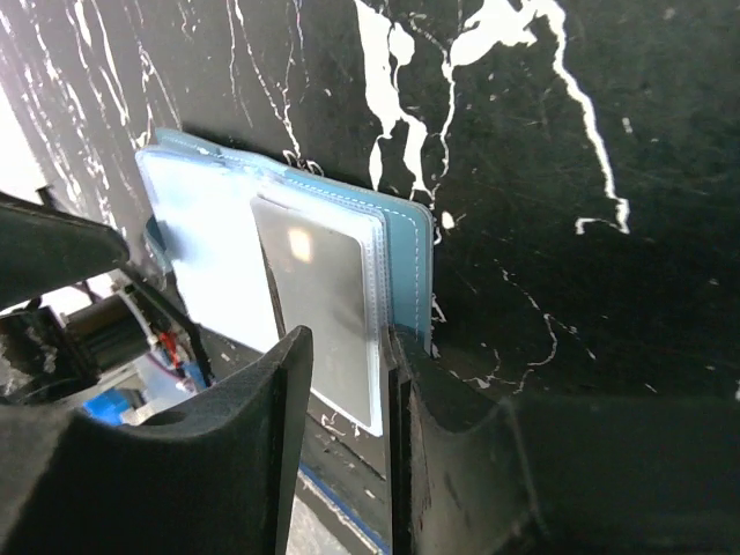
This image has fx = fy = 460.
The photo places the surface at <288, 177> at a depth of 15.3cm.
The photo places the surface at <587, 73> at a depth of 8.0cm.
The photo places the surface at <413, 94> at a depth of 10.9cm.
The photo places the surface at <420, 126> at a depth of 11.1cm.
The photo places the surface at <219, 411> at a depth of 7.7cm.
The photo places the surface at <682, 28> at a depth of 6.8cm.
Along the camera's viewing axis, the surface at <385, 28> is 10.6cm out.
